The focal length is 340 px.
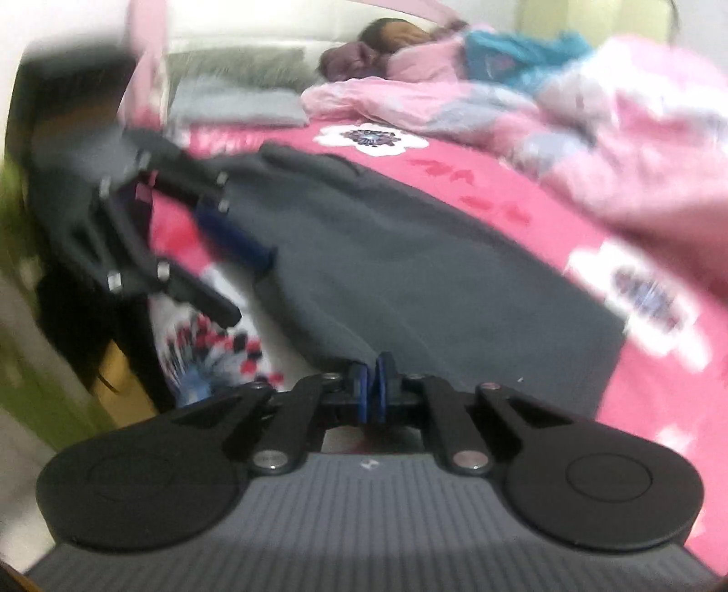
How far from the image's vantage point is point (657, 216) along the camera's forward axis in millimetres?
379

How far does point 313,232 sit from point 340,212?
0.036 metres

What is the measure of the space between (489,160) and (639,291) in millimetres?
387

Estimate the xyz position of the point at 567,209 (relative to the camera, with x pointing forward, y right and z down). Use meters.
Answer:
(0.485, 0.324, -0.117)

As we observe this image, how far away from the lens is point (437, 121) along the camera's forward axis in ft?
2.300

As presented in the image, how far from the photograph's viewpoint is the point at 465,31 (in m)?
0.800

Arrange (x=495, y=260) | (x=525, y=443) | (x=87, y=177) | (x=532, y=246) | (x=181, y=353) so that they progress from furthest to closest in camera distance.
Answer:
(x=532, y=246)
(x=495, y=260)
(x=181, y=353)
(x=87, y=177)
(x=525, y=443)

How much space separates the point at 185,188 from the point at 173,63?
76.4 cm

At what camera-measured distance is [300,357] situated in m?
0.190

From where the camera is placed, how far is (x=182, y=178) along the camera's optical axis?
0.170m

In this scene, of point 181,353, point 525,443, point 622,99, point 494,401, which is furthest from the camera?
point 622,99

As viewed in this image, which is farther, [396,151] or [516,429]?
[396,151]

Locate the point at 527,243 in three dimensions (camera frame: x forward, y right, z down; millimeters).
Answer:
(377, 189, -45)

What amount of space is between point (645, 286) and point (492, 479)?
1.513 ft

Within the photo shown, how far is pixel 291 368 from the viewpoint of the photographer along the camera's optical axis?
185mm

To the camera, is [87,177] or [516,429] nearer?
[516,429]

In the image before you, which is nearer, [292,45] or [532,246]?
[532,246]

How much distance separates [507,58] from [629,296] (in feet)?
2.422

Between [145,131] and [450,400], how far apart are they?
0.718 ft

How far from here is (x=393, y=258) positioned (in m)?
0.289

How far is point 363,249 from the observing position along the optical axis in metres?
0.293

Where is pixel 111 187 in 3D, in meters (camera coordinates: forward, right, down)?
(0.128, -0.127, -0.046)

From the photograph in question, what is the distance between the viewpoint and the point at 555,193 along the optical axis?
1.746 feet
